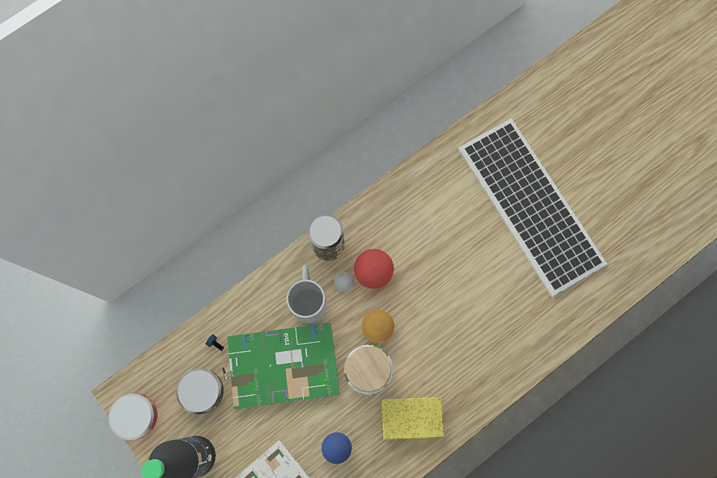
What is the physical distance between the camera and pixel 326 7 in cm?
152.2

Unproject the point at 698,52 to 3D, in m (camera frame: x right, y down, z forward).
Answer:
(0.730, -0.400, 1.564)

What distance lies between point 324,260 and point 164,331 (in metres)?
0.872

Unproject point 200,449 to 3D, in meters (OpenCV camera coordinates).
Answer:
(-0.277, 0.368, 1.276)

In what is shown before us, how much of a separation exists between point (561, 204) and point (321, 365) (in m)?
0.578

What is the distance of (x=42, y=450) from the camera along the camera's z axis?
81.24 inches

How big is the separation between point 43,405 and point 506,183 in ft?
4.835

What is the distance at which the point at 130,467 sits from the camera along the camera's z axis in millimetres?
2053

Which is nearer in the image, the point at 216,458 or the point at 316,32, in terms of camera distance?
the point at 216,458

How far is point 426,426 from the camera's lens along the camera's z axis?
1362mm

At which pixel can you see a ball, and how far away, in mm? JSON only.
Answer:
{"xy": [343, 281], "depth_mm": 1416}

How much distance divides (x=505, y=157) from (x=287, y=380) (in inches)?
24.67

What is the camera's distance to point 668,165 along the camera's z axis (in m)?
1.508

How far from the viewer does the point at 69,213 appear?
5.033ft

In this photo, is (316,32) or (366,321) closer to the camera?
(366,321)

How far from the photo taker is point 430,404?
1.371 meters

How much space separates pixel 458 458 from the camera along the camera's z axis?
205.6cm

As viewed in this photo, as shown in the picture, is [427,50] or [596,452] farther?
[427,50]
